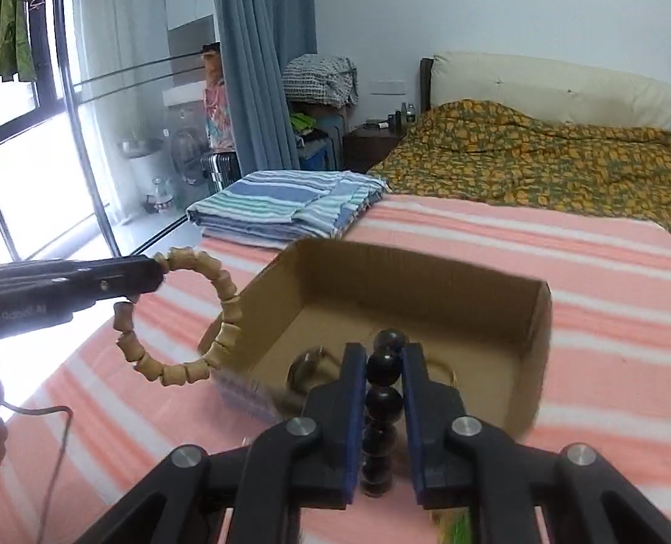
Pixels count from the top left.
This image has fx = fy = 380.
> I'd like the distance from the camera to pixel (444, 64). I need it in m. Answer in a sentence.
Measured from the camera, pixel (444, 64) is 1.97 m away.
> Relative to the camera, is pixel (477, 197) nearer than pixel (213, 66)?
yes
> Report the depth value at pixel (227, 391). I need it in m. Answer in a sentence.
Looking through the camera, pixel (227, 391) is about 0.34 m away.
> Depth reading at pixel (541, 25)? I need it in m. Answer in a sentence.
The camera sees pixel (541, 25) at a depth of 1.64 m.
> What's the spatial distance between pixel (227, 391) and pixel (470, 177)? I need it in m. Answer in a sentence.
Between pixel (227, 391) and pixel (470, 177), the distance is 1.52 m.
